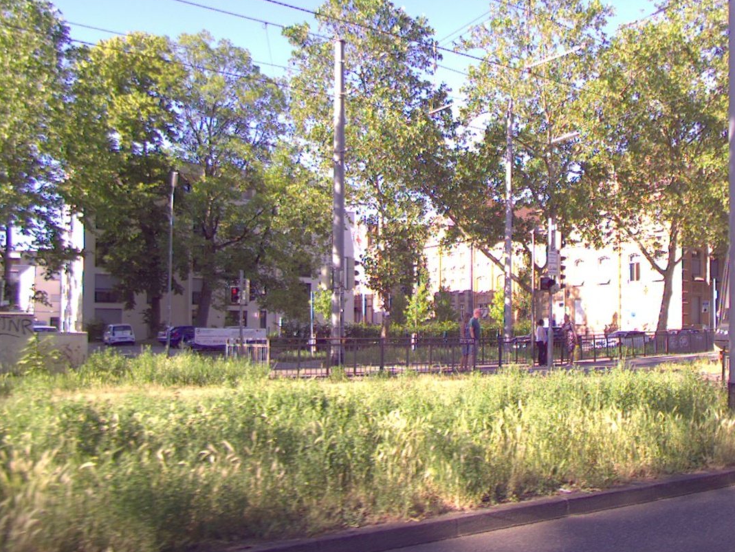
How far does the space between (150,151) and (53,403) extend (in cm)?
5318

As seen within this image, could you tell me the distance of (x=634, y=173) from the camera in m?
44.5

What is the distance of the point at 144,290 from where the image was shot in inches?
2392

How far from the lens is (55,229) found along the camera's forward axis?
25.7 metres

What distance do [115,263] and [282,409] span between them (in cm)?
4936

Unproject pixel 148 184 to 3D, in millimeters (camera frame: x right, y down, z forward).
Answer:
(-16593, -6675, 54102)

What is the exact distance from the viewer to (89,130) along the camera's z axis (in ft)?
72.9

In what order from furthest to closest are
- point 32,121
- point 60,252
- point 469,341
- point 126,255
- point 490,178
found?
1. point 126,255
2. point 490,178
3. point 60,252
4. point 32,121
5. point 469,341

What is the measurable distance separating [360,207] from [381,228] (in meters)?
4.57

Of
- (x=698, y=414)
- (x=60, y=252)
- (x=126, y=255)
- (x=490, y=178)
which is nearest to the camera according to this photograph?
(x=698, y=414)

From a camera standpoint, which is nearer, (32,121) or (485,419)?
(485,419)

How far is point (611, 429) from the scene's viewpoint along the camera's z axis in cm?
633

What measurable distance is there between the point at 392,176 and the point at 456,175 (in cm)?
837

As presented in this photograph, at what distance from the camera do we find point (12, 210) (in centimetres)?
2103

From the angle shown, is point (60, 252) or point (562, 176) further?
point (562, 176)

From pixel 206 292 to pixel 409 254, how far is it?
28490 millimetres

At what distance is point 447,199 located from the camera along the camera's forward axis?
38.4m

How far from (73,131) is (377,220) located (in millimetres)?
13271

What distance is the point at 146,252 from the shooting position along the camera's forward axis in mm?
52854

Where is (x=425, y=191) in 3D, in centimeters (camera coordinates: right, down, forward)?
(292, -397, 3327)

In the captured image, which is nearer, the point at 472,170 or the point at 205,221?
the point at 472,170

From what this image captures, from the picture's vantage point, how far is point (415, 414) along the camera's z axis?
5.98m

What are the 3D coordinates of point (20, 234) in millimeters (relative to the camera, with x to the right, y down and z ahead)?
(-12113, -1367, 25250)
